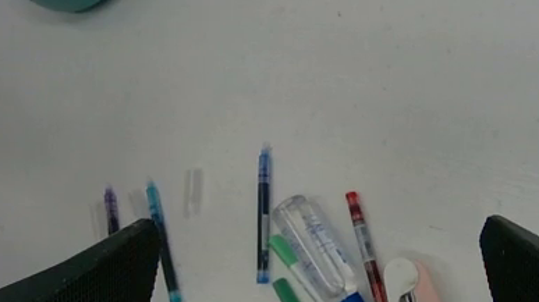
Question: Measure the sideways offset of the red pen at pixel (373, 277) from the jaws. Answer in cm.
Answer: 3.9 centimetres to the right.

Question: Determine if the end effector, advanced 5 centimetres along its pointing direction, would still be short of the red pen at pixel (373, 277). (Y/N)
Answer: Y

